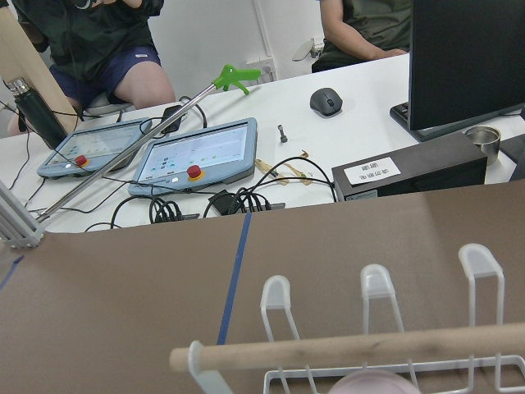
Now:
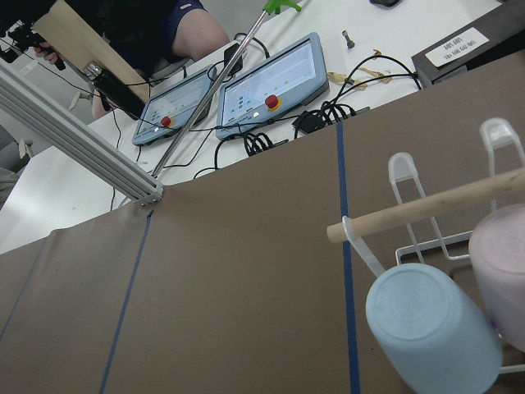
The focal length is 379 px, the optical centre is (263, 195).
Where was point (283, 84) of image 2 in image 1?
[210, 158]
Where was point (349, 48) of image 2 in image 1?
[282, 141]
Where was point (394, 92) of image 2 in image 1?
[311, 196]
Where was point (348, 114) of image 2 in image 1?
[262, 205]
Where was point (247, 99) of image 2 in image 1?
[171, 162]
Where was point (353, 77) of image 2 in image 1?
[277, 170]
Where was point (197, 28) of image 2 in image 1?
[146, 79]
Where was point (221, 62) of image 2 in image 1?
[159, 118]
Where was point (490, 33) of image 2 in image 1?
[403, 167]
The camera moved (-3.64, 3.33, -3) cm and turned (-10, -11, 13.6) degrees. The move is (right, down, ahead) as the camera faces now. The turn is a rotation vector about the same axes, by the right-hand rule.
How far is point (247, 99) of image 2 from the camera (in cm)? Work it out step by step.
Match in image 1: (171, 162)
Lens distortion: small
With the camera's turn undone = (171, 162) rotated by (10, 11, -13.6) degrees = (231, 110)
Parallax in x = 231 - 247 = -16 px
Pixels from centre = 231 - 263 = -32 px
Depth = (focal length * move right - pixels from centre * move ahead) / parallax = (379 * (-3.64) - (-32) * (-3)) / (-16) = (-1379.56 - 96) / (-16) = -1475.56 / (-16) = 92.2 cm
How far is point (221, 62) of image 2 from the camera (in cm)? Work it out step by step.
Match in image 1: (159, 118)
Lens distortion: small
With the camera's turn undone = (159, 118) rotated by (10, 11, -13.6) degrees = (208, 70)
Parallax in x = 208 - 221 = -13 px
Pixels from centre = 208 - 263 = -55 px
Depth = (focal length * move right - pixels from centre * move ahead) / parallax = (379 * (-3.64) - (-55) * (-3)) / (-13) = (-1379.56 - 165) / (-13) = -1544.56 / (-13) = 118.8 cm
